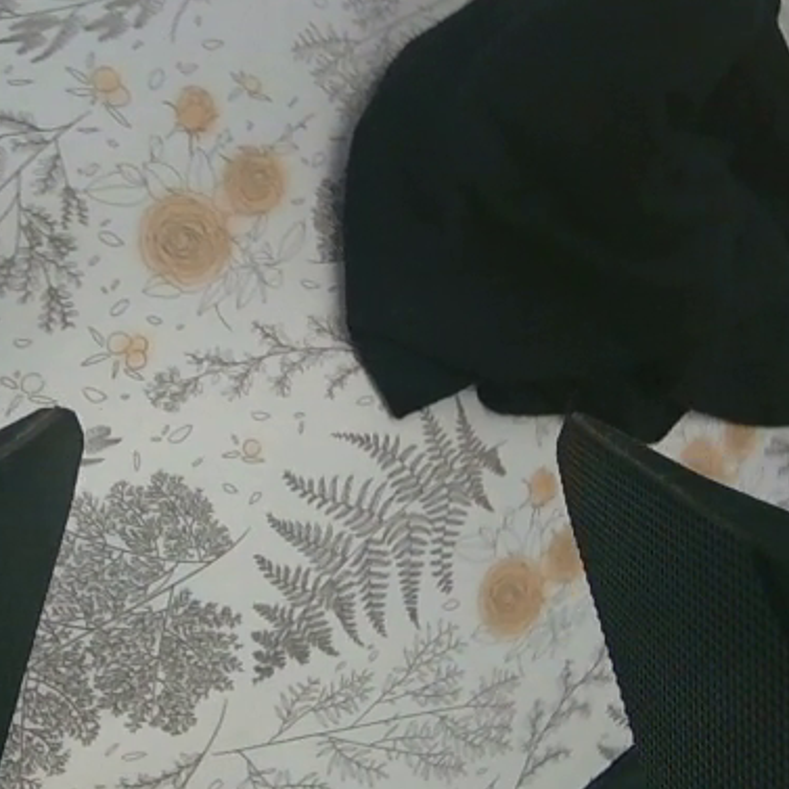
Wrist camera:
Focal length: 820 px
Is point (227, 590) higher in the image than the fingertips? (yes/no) no
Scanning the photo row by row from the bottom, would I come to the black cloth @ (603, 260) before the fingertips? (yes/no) no
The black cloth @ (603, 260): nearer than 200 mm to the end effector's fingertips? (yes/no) no
